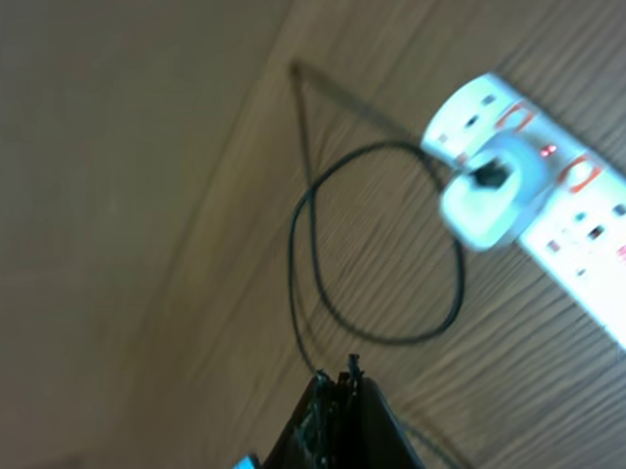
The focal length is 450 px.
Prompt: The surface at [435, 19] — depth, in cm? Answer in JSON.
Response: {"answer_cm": 34.5}

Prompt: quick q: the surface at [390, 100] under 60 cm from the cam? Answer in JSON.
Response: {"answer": true}

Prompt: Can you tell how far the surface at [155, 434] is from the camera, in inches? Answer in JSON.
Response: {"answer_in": 30.6}

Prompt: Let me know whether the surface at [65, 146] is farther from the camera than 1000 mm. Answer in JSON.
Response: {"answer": false}

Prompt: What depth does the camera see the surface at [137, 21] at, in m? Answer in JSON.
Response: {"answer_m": 0.435}

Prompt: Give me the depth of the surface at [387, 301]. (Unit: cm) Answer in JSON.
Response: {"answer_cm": 38.9}

